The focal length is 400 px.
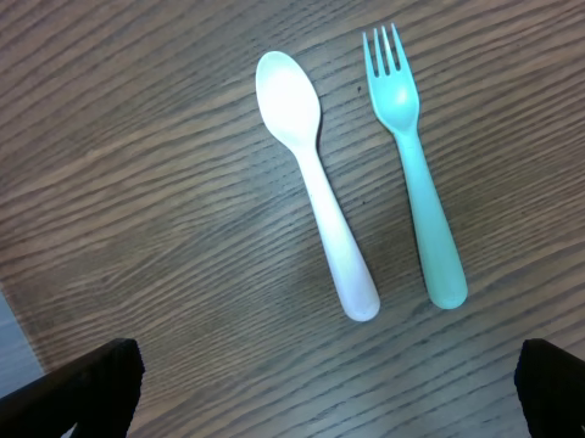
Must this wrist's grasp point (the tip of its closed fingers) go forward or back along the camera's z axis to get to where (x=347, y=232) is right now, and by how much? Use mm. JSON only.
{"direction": "forward", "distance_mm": 130}

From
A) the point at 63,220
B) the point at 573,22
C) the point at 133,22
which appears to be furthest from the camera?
the point at 63,220

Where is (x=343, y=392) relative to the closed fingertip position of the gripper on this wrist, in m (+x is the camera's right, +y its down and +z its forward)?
(0.024, 0.072, 0.146)

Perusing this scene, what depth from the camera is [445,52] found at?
211 mm

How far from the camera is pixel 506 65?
20.7 centimetres

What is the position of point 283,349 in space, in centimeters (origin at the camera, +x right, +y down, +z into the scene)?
(-0.5, 8.0, 24.4)

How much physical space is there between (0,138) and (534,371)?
11.94 inches

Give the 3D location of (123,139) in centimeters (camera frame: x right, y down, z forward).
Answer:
(-10.1, -4.8, 24.5)

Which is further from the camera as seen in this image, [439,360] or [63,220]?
[63,220]

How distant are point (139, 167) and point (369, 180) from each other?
0.138m

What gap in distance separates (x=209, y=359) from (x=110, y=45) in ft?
0.653

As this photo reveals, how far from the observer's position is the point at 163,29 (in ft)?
0.769

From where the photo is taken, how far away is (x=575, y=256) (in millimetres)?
211

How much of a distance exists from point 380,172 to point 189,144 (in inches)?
4.48

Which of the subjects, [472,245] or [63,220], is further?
[63,220]

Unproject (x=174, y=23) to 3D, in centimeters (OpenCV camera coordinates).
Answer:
(-6.8, -11.3, 23.3)

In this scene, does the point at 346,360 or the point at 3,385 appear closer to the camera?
the point at 346,360

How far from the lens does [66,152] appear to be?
25.2 cm

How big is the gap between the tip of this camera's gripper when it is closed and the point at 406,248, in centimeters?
14.5

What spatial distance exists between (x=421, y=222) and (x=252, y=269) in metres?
0.103

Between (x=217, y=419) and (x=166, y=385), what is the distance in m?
0.039

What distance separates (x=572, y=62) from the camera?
20.1 centimetres

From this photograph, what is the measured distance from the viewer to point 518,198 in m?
0.213

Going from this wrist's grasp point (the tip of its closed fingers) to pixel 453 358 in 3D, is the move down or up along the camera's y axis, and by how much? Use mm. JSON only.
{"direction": "down", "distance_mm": 49}

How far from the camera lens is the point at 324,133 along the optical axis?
0.742 ft

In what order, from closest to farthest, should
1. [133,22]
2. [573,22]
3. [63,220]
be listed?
[573,22] < [133,22] < [63,220]

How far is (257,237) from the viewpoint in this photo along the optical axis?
0.784ft
